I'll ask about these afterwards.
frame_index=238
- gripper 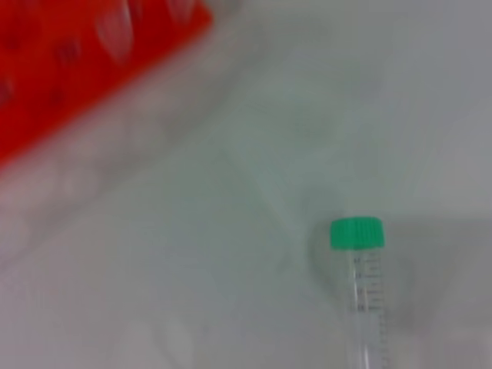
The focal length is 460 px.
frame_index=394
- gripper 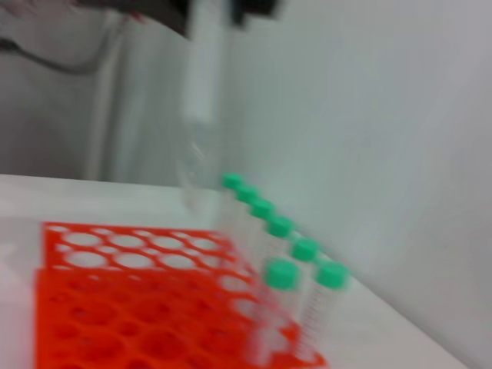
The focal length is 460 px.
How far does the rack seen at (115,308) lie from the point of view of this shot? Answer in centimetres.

That's 31.6 cm.

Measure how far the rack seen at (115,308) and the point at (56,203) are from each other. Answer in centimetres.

Somewhere around 29.7 cm.

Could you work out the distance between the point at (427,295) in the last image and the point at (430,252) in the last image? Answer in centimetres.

I get 4.6 cm.

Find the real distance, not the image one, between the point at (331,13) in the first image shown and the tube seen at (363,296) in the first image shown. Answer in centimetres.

I get 15.9 cm.

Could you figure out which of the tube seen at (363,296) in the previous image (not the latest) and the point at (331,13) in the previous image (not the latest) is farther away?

The point at (331,13) in the previous image (not the latest), I'd say.

